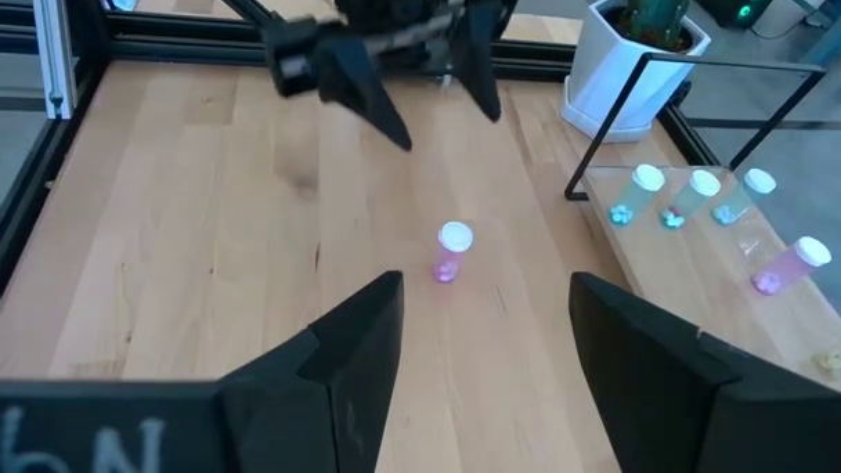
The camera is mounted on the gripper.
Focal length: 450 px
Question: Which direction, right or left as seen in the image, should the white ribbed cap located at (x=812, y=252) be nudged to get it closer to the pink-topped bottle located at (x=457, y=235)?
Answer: Left

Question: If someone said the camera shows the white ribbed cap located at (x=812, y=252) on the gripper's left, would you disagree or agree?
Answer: Disagree

